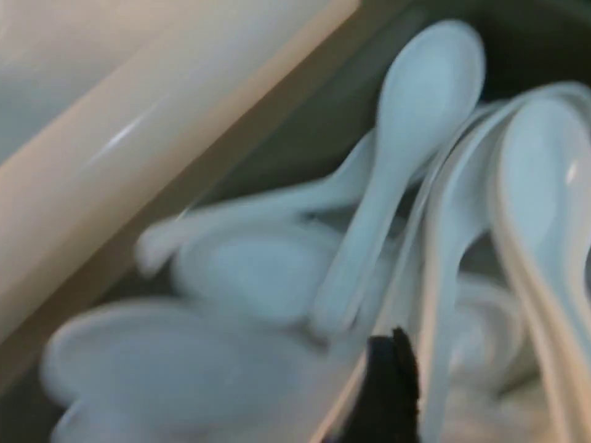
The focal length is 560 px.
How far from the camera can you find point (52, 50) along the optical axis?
36.6cm

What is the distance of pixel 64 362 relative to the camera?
7.05 inches

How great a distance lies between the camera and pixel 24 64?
0.365m

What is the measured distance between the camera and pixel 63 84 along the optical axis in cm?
35.3

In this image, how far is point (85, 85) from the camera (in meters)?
0.350

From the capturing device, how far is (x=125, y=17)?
36.4cm

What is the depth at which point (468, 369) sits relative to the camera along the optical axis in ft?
0.593

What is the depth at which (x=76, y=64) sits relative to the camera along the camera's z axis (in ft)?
1.173

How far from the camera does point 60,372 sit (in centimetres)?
17.9
